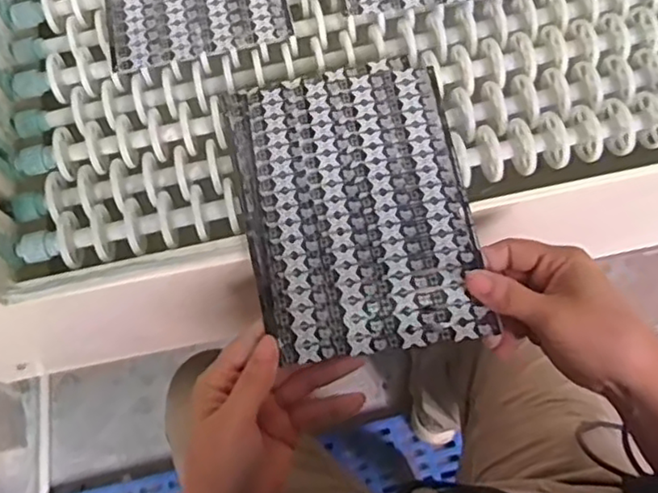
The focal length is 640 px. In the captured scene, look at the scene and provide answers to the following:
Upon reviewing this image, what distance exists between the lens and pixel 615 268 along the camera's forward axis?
141.9 centimetres

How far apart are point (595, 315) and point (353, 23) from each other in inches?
10.72

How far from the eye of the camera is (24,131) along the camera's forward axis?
1.584ft

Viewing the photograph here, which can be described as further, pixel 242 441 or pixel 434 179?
pixel 434 179

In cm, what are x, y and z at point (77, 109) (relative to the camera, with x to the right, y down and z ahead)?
(-19.7, -10.8, 47.8)

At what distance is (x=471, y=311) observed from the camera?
42.3 cm

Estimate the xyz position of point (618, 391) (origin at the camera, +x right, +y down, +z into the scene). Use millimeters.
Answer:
(171, 83, 410)

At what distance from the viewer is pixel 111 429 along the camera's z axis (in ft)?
4.407

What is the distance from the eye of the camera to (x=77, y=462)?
1.312 metres

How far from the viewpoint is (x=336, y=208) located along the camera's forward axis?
1.443 ft

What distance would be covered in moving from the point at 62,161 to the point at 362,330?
0.252 metres

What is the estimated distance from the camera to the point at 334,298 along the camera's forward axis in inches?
16.74

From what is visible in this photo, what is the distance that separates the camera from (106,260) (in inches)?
17.77

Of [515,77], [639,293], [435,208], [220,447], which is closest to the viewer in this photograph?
[220,447]

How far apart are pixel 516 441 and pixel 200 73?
45.6cm

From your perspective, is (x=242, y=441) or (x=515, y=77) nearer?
(x=242, y=441)

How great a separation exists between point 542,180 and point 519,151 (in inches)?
1.05

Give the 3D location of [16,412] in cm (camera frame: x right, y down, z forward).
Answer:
(-62.3, 32.4, 128.4)

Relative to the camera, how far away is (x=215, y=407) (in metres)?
0.400

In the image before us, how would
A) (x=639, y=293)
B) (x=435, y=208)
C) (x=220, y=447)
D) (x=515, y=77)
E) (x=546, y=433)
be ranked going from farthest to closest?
(x=639, y=293), (x=546, y=433), (x=515, y=77), (x=435, y=208), (x=220, y=447)

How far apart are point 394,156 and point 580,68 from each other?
0.539 feet

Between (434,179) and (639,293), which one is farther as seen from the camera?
(639,293)

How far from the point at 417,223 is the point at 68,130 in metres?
0.279
